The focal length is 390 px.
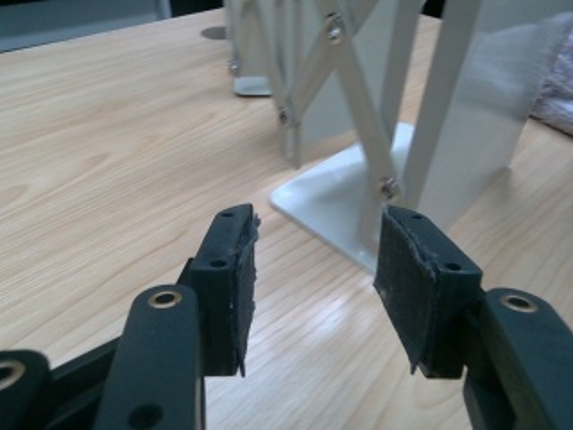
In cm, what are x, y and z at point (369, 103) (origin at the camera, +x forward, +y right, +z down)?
(15.7, 3.4, -4.5)

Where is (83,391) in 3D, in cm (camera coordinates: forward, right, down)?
(6.7, -3.6, 3.1)

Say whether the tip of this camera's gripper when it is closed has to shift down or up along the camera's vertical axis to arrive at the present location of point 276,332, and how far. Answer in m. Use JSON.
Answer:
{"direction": "down", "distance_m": 0.040}

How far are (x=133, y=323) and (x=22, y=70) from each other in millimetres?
376

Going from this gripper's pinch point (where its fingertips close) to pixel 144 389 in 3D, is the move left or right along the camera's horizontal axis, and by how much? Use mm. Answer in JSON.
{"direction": "left", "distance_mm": 28}

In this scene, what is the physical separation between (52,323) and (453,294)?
155 millimetres

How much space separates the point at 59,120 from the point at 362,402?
0.888 ft

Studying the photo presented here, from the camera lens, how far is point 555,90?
0.290 metres

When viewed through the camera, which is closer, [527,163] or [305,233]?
[305,233]

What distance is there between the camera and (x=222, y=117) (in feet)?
0.948

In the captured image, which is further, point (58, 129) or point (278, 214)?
point (58, 129)

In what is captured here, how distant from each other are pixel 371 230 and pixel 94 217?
0.143m

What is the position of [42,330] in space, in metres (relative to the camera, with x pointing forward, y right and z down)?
(0.152, -0.098, 0.046)

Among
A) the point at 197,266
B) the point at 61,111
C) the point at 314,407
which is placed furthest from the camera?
the point at 61,111

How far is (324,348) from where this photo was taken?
15.2 centimetres

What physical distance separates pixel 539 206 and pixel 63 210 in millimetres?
265

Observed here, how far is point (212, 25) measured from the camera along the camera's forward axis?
45.4cm

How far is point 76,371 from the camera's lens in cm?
6.6

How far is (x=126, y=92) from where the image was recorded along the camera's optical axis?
1.031ft

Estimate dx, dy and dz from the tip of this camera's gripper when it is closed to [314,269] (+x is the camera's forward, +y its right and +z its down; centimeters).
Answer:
(6.8, 0.5, 1.8)

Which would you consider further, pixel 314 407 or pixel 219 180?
pixel 219 180

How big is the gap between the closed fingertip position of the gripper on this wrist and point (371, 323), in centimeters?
6.6

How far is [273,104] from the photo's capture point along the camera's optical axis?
1.006 ft

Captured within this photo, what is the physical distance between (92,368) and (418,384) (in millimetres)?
117

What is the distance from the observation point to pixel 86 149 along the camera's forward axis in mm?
250

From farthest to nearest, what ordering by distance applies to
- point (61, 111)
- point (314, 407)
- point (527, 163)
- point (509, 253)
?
point (61, 111) > point (527, 163) > point (509, 253) > point (314, 407)

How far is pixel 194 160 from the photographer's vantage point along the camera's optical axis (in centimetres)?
24.5
